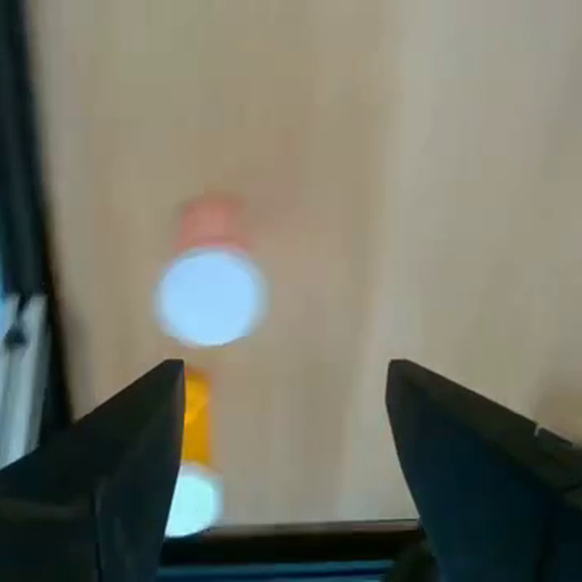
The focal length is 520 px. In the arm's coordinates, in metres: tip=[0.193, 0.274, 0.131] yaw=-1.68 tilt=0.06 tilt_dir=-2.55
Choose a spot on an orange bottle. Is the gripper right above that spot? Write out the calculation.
Orange bottle: pixel (209, 291)
Going straight down, the gripper lands at: (266, 242)
Gap right in the picture ≈ -0.019 m
Gap up in the picture ≈ 0.008 m, ignoring height (the point only appears below the landing spot because of the viewpoint)
Picture right, in the arm's axes = (cos(yaw), sin(yaw)) = (cos(-1.68), sin(-1.68)) = (-0.109, -0.994)
Picture up, in the arm's axes = (-sin(yaw), cos(yaw)) = (0.994, -0.109)
Move = gap right · picture right + gap up · picture up = -0.019 · (-0.109, -0.994) + 0.008 · (0.994, -0.109) = (0.010, 0.018) m
Target = tip + move = (0.193, 0.274) + (0.010, 0.018) = (0.203, 0.292) m
Length of the move = √(0.010² + 0.018²) = 0.021 m
Lined up (within 0.02 m)? 0.021 ≥ 0.02, so no
